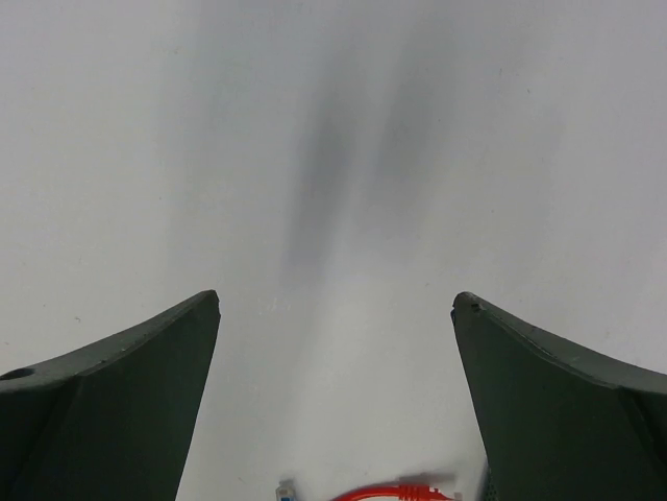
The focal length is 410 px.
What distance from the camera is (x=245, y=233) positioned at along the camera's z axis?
0.854 feet

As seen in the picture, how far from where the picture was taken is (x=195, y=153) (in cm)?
25.1

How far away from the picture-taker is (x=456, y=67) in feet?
0.765

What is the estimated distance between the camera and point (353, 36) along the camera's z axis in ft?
0.765

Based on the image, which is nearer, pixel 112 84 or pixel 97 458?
pixel 97 458

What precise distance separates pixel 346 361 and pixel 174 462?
0.170 metres

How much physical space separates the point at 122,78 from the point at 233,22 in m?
0.076

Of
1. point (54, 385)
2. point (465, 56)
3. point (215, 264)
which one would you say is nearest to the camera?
point (54, 385)

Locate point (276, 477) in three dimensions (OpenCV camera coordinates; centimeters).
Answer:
(-4.5, 16.2, 29.4)

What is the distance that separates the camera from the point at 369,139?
0.798ft

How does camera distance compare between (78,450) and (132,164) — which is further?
(132,164)

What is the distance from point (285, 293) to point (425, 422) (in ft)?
0.426

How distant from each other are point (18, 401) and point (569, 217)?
10.54 inches

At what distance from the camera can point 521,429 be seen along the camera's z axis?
0.094 m

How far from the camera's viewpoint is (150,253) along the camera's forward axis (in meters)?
0.265

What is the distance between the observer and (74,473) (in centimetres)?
7.1

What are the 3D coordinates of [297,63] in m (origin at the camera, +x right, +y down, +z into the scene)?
(-0.024, -0.111, 0.238)
